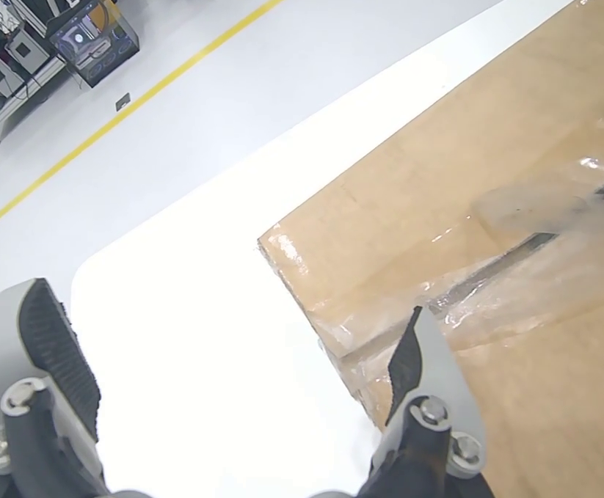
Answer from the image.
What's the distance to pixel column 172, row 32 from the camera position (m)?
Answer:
2.355 meters
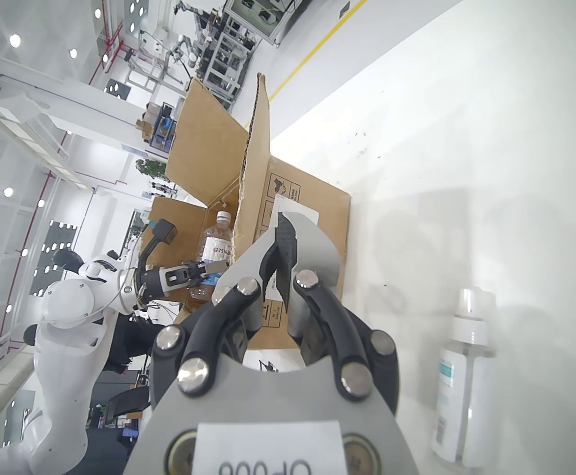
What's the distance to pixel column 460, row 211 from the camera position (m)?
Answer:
0.216 meters
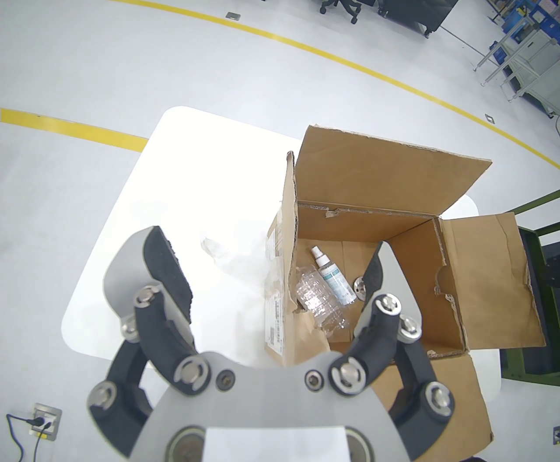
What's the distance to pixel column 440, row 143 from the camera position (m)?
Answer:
1.806 meters
